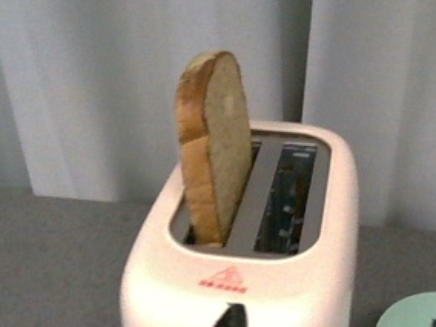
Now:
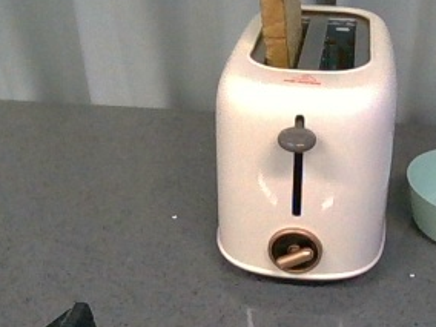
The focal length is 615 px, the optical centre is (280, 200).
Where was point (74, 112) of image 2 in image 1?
[11, 206]
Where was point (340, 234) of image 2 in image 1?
out of view
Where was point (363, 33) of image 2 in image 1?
[321, 168]
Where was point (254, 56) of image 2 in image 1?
[173, 227]
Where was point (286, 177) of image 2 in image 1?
out of view
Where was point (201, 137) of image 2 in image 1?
hidden
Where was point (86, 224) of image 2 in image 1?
out of view
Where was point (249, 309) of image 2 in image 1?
out of view
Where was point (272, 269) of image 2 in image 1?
out of view
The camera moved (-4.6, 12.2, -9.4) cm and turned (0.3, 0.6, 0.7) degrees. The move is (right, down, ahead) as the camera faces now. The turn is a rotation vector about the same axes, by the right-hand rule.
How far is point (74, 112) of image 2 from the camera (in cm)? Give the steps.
In image 1: (11, 206)
Lens distortion: small
Without the rotation = (11, 206) rotated by (-0.3, -0.6, -0.7) degrees = (3, 213)
Shift in y = 213 − 112 = 101 px
Pixels from centre = 213 − 200 = 13 px
Depth = (focal length × move down − pixels from centre × move ahead) ÷ shift = (615 × 12.2 − 13 × (-9.4)) ÷ 101 = (7503 − (-122.2)) ÷ 101 = 7625.2 ÷ 101 = 75.5 cm
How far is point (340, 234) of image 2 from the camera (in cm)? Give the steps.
In image 1: out of view, so can't triangulate
Depth by eye ≈ 43.5 cm
